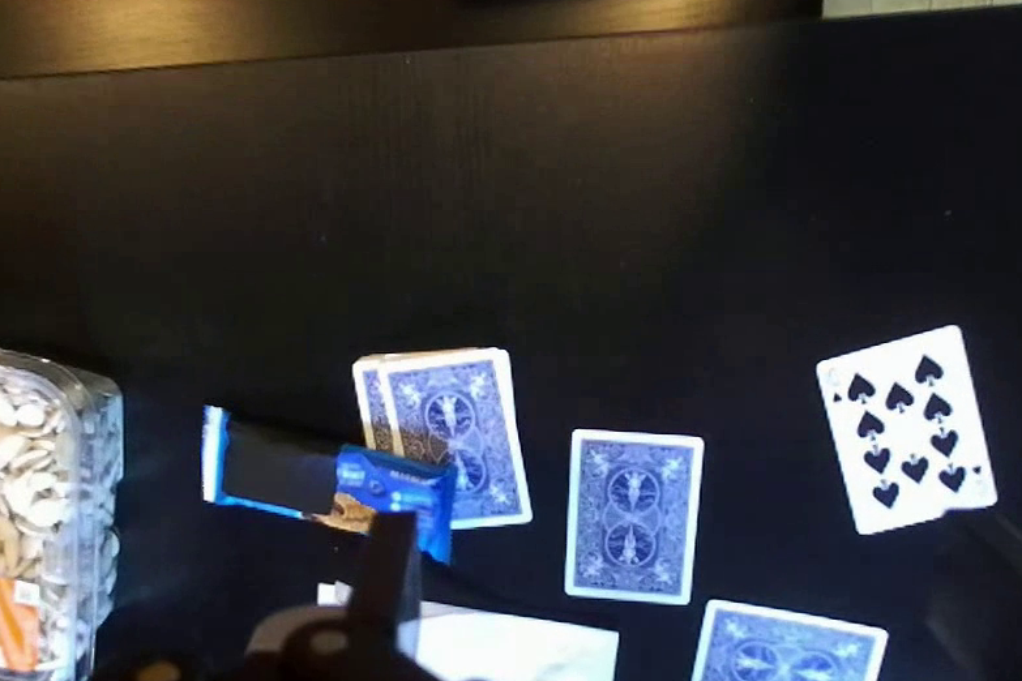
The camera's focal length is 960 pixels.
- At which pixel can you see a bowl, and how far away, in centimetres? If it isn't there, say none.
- none
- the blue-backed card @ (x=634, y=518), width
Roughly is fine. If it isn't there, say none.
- about 6 centimeters
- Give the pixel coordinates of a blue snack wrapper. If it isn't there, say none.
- (x=397, y=482)
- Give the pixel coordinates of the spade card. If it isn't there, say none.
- (x=907, y=429)
